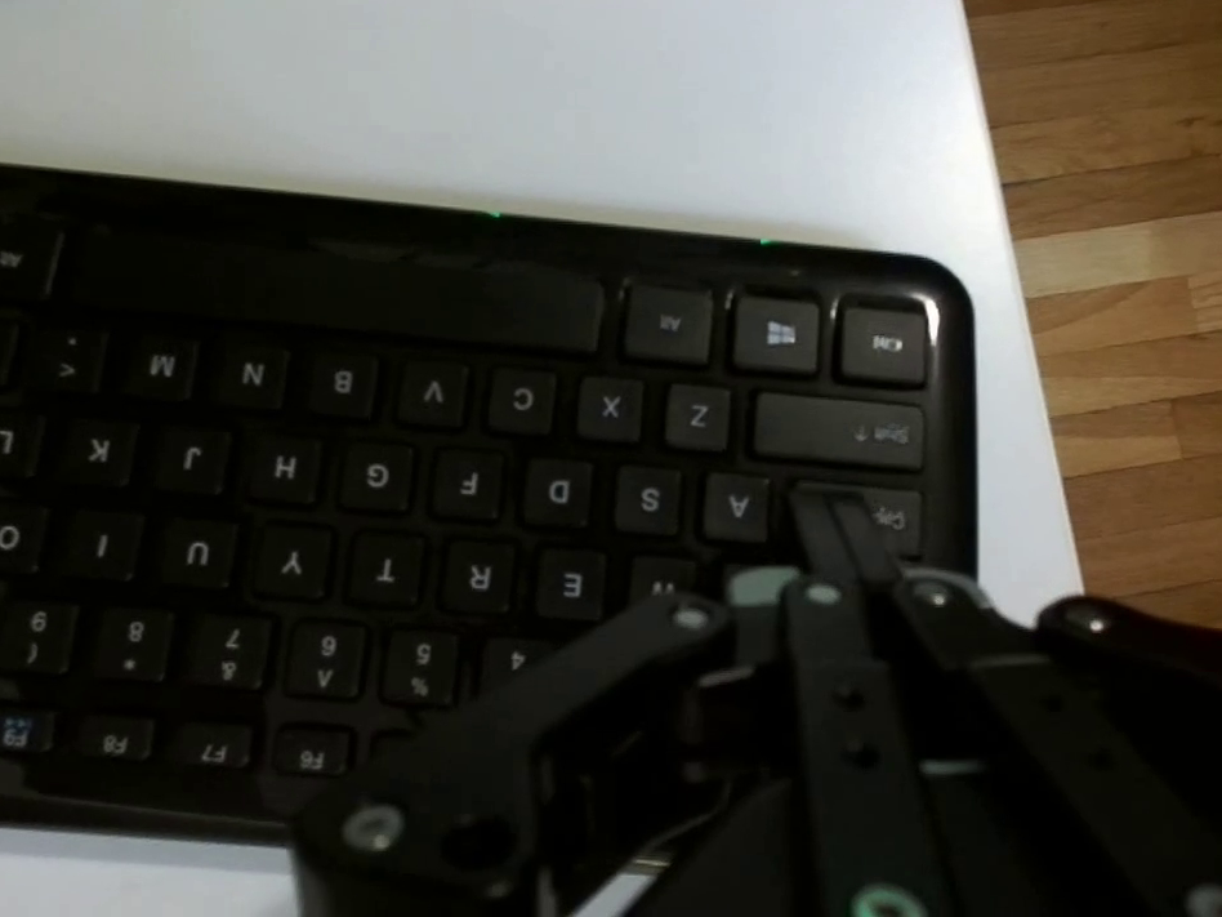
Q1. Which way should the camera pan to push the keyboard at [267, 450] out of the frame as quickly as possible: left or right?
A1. right

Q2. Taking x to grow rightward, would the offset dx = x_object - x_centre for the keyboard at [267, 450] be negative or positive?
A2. negative

